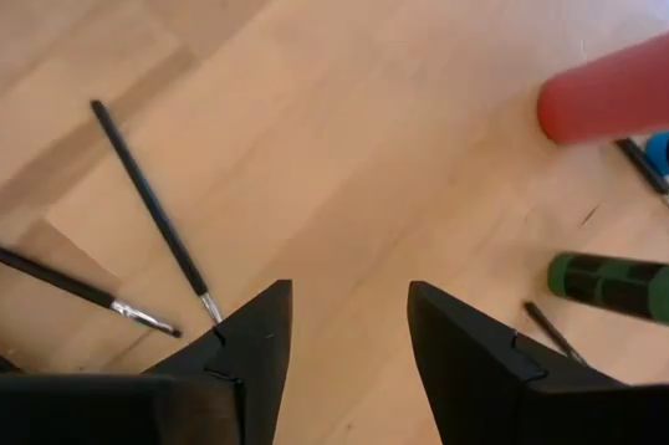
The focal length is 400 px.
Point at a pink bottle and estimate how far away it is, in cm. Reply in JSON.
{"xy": [636, 92], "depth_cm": 20.3}
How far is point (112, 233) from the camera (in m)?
0.19
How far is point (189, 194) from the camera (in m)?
0.20
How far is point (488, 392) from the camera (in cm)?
6.7
